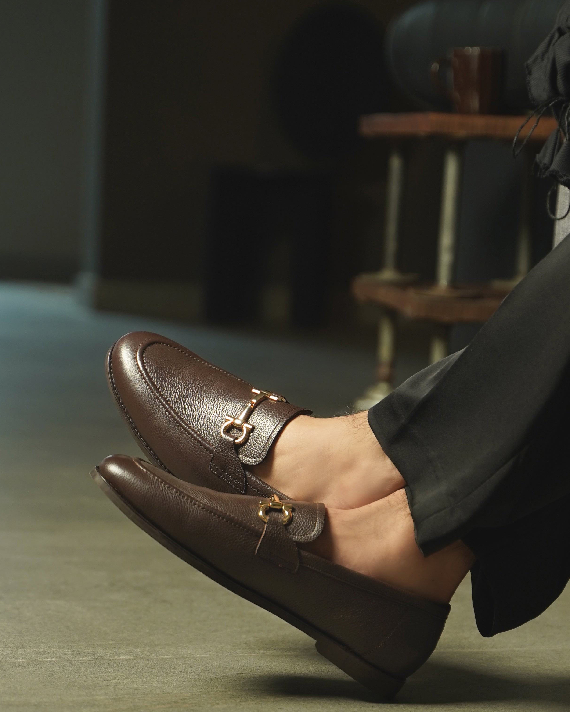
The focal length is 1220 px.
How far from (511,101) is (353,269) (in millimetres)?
2540

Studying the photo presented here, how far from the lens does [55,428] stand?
2232 mm

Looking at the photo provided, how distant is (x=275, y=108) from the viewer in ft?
16.0

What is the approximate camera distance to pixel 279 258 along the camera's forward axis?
4814mm

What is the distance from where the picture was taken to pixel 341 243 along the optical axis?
16.0 ft

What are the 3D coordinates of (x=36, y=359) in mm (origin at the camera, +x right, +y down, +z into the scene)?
(-659, 10, 3247)

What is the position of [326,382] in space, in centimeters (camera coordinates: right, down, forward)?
(10, 7, 306)

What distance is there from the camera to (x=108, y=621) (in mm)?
1116

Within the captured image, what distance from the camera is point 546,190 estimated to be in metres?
2.29

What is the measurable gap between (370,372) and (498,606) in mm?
2417

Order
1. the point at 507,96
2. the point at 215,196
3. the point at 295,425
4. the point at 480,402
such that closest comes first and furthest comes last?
the point at 480,402
the point at 295,425
the point at 507,96
the point at 215,196

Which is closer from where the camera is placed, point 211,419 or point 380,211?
point 211,419

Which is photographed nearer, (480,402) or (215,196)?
(480,402)

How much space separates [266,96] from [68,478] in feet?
10.9

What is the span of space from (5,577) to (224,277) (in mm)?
3408

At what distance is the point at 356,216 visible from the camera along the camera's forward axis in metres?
4.88

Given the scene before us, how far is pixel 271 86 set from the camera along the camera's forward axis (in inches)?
192

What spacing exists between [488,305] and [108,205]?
2847 mm

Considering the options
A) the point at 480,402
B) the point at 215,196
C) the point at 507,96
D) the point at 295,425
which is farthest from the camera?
the point at 215,196

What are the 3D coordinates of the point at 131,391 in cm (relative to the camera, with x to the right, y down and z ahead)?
(-13, 3, 106)

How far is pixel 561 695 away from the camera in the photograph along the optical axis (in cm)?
98

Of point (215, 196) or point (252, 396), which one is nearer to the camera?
point (252, 396)

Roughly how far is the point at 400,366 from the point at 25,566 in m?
2.30
